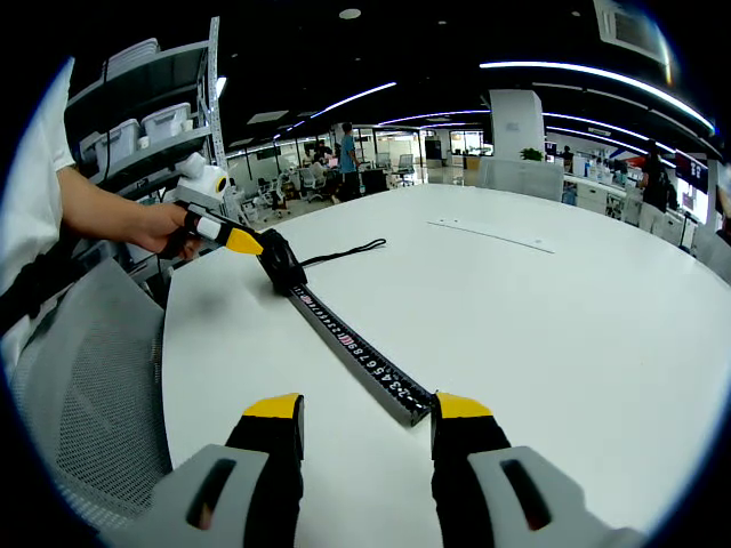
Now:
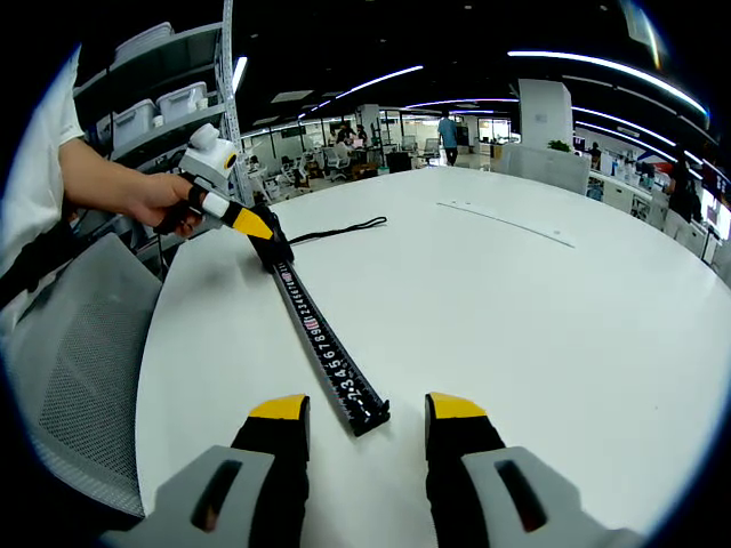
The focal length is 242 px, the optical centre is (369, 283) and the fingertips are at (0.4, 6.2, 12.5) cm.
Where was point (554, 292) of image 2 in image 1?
[544, 295]
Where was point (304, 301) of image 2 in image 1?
[331, 321]
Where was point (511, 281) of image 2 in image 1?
[506, 289]
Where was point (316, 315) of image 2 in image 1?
[347, 332]
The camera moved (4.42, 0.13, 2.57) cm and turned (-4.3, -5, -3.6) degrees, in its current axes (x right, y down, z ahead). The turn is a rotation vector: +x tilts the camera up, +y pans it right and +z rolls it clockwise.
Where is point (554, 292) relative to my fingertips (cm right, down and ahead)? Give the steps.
Same point in image 1: (544, 295)
Lens distortion: too large to triangulate
Depth: about 20.5 cm
Right of the camera: about 19.9 cm
Down from the camera: about 1.0 cm
Offset = (right, down, depth) - fingertips = (19.9, 1.0, 20.5) - (0.4, 6.2, 12.5) = (19.5, -5.2, 8.0) cm
Between the fingers? no
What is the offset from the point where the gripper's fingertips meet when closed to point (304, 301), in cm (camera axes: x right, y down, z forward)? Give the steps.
Same point in image 1: (331, 321)
Lens distortion: small
Corrected for the turn = (331, 321) rotated by (4.3, 5, 3.6) degrees = (351, 301)
Disparity in x = 351 - 304 = 47 px
Pixels from centre = 351 - 369 = -18 px
Depth = (focal length * move right - pixels from centre * move ahead) / disparity = (242 * 4.42 - (-18) * 2.57) / 47 = (1069.64 - (-46.26)) / 47 = 1115.9 / 47 = 23.7 cm
Right of the camera: about -6.6 cm
Down from the camera: about 1.9 cm
Offset = (right, down, depth) - fingertips = (-6.6, 1.9, 23.7) - (0.4, 6.2, 12.5) = (-7.0, -4.3, 11.2) cm
Between the fingers? no
